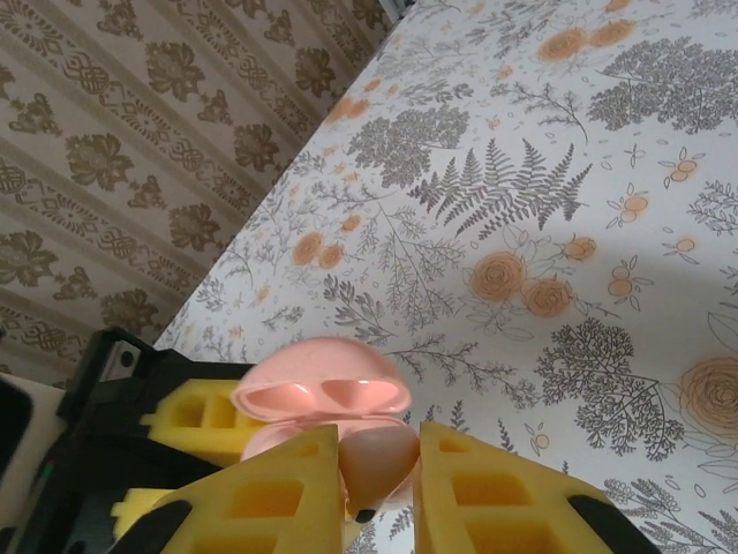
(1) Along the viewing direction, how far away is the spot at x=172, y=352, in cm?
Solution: 18.0 cm
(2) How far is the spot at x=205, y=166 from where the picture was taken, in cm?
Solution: 60.1 cm
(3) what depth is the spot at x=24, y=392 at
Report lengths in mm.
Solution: 121 mm
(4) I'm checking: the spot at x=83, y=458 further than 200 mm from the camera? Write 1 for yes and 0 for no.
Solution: 0
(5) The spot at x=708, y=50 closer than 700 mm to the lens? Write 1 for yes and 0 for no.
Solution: 1
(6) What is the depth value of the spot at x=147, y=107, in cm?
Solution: 53.7 cm
